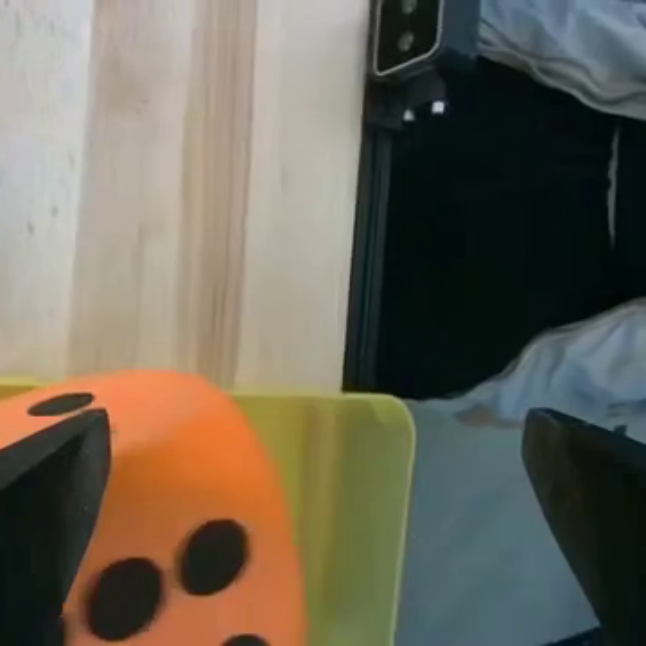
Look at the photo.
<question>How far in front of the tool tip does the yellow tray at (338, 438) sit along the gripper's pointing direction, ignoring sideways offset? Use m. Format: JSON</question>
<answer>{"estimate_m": 0.154}</answer>
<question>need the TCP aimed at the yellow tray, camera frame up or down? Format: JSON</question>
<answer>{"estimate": "down"}</answer>
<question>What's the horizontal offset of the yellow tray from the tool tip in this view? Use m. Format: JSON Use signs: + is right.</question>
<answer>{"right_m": 0.023}</answer>
